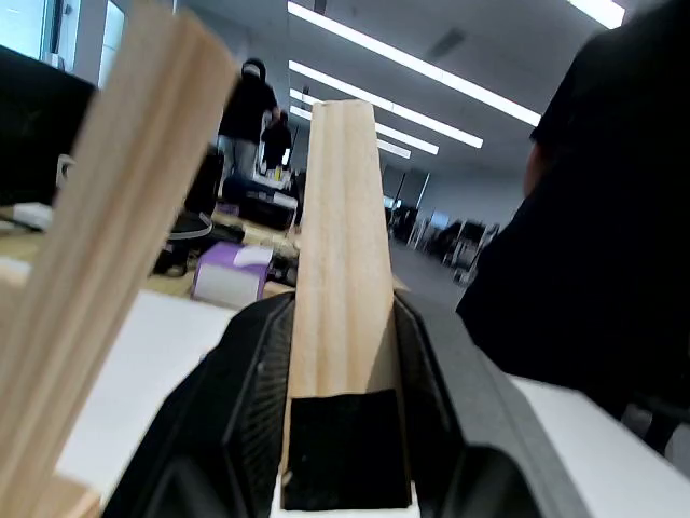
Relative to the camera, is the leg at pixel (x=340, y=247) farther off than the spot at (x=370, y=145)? No
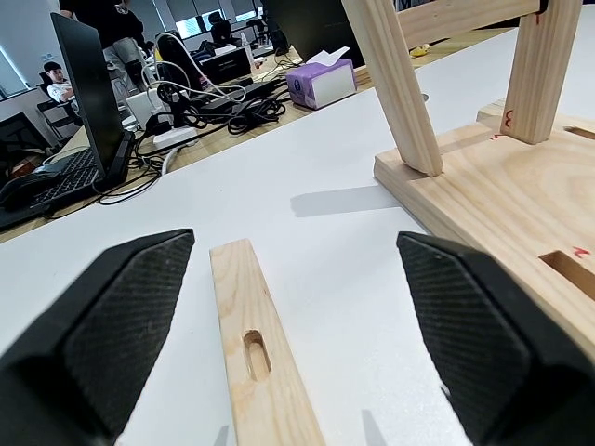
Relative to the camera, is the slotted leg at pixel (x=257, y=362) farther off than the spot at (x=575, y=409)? Yes
